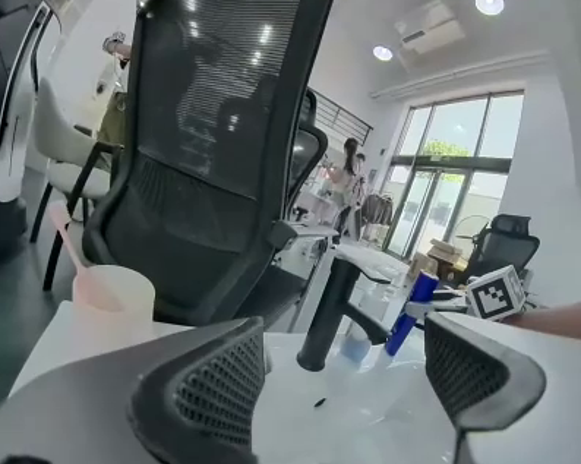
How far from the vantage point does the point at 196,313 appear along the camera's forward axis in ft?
1.055

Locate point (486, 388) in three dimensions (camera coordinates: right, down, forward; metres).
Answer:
(0.066, 0.061, 0.052)

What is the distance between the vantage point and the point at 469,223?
3107 mm

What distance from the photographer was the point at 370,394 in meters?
0.284

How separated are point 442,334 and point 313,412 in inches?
9.71

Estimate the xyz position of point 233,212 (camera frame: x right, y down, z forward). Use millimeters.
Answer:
(-91, -29, 358)

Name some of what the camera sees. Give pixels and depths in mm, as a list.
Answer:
- bottle (400,332): 364 mm

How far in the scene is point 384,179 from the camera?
201.22 inches

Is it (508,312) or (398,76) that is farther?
(398,76)

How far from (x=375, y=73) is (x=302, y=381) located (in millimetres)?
7069

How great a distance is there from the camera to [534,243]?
2.818 feet

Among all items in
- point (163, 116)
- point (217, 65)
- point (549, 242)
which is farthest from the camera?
point (549, 242)

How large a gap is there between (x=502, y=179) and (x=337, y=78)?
15.934 feet

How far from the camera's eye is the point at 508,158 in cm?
247.9

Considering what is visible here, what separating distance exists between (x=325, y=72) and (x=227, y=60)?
6.288m

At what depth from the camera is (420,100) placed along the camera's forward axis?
171.75 inches

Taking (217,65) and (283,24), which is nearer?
(283,24)

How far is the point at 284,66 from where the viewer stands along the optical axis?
0.745 ft
